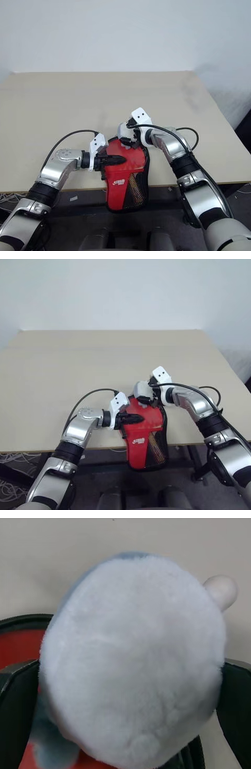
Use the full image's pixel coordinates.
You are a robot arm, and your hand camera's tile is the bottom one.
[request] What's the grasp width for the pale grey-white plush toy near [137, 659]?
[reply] Approximately 6.3 centimetres.
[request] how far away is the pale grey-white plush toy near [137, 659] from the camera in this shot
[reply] Approximately 7.8 centimetres.
